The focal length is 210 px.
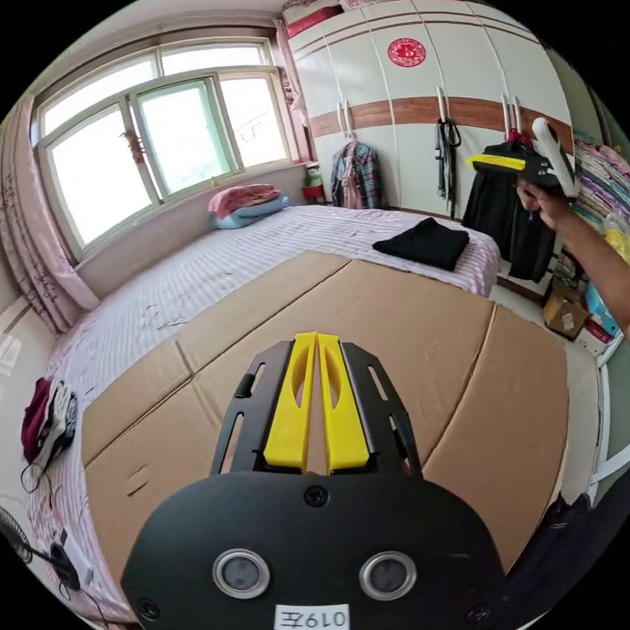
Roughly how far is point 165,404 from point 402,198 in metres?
2.443

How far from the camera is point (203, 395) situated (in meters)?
0.451

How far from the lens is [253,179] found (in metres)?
2.191

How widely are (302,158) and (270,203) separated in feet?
4.801

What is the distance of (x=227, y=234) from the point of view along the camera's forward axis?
167.2 cm

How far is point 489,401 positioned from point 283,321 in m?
0.558

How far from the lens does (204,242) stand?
1.678 meters

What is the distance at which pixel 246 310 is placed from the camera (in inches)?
27.24

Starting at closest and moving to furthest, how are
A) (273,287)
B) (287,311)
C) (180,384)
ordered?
(180,384) → (287,311) → (273,287)

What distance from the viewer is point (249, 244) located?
1326 mm

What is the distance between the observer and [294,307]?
0.652 metres

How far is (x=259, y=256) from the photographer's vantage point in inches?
43.97

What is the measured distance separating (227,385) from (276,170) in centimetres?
277.9

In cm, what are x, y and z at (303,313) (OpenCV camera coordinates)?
(-3.4, -0.4, 62.2)

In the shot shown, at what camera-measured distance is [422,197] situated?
1.747 meters

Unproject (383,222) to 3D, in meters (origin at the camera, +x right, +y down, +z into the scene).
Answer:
(0.416, -0.566, 1.183)

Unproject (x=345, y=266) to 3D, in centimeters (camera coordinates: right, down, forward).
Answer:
(12.0, -19.0, 80.4)

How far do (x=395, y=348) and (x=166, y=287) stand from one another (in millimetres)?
1310

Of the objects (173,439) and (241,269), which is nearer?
(173,439)

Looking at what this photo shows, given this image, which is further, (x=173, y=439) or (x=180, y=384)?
(x=180, y=384)

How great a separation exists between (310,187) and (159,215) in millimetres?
1875

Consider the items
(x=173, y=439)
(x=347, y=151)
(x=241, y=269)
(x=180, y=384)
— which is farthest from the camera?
(x=347, y=151)

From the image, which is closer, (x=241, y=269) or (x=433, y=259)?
(x=433, y=259)
